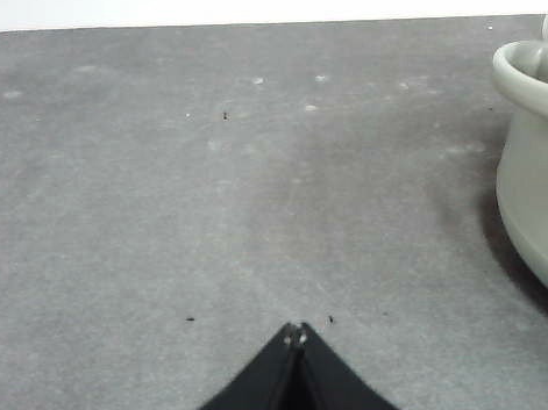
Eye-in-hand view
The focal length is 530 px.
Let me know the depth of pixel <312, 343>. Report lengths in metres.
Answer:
0.115m
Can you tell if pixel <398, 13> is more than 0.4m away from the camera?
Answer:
yes
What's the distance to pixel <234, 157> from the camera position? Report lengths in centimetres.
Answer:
41.0cm
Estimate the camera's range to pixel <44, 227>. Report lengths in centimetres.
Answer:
34.3cm
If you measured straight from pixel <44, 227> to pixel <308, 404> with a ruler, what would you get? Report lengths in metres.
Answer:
0.290m
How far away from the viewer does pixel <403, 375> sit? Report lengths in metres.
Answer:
0.235m
